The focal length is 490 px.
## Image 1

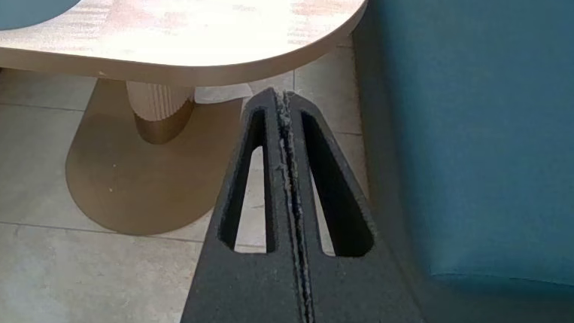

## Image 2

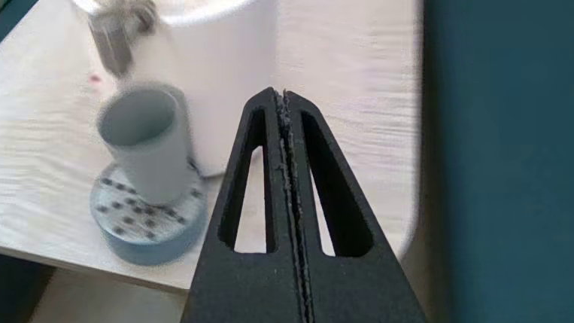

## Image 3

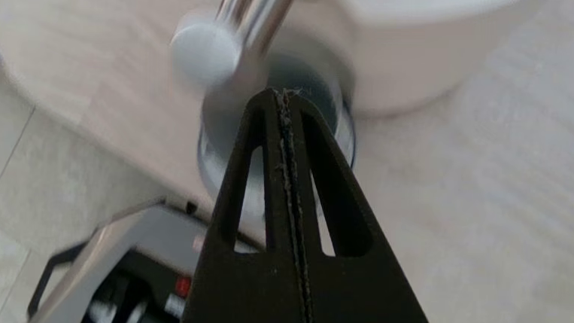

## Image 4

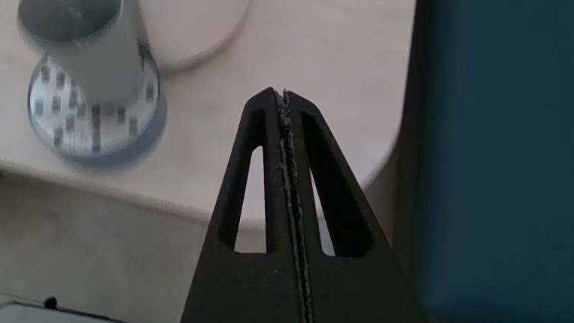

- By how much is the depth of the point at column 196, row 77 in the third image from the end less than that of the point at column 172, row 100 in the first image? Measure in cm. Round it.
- 61 cm.
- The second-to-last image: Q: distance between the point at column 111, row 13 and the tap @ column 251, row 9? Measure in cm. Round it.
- 31 cm.
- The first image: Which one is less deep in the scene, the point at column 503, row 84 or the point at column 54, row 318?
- The point at column 503, row 84.
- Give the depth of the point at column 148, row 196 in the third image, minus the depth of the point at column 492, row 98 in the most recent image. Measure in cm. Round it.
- 39 cm.
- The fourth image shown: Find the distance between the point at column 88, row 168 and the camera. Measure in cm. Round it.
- 42 cm.
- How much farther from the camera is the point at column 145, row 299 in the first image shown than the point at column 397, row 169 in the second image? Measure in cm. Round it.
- 37 cm.
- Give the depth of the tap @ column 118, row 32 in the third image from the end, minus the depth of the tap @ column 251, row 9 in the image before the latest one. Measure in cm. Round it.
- 19 cm.
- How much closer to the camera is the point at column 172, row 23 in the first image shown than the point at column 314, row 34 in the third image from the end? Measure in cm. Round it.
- 40 cm.
